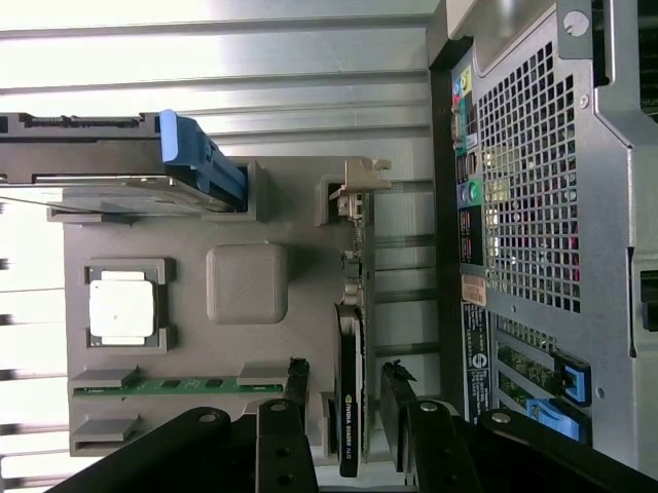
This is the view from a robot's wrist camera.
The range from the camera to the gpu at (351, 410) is 216 millimeters.
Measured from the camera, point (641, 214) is 126 millimeters away.
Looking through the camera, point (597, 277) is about 143 millimeters away.
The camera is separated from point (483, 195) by 235 millimeters.
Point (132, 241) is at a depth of 282 millimeters.
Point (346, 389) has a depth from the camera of 215 millimeters.
